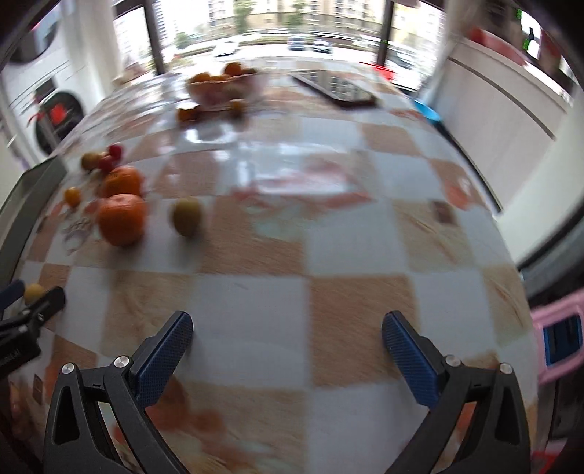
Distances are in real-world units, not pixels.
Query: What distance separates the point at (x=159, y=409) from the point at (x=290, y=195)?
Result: Looks like 16.2 cm.
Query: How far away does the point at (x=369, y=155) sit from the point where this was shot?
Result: Maybe 19.3 cm.
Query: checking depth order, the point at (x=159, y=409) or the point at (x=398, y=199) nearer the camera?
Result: The point at (x=159, y=409).
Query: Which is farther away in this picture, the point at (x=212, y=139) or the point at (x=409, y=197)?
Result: The point at (x=212, y=139).
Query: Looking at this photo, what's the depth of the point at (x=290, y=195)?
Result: About 16.0 cm from the camera.
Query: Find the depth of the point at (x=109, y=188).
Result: 13.7 cm, roughly.
